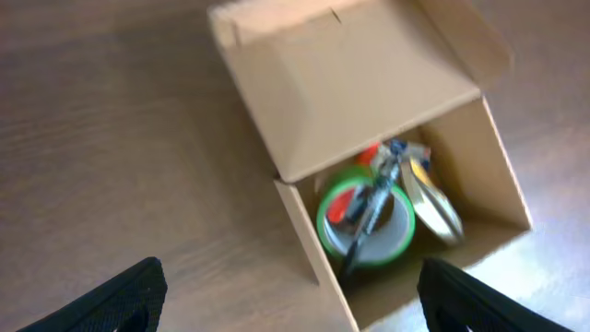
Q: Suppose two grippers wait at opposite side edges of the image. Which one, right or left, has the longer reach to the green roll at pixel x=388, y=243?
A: left
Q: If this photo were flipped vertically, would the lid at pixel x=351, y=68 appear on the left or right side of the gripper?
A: right
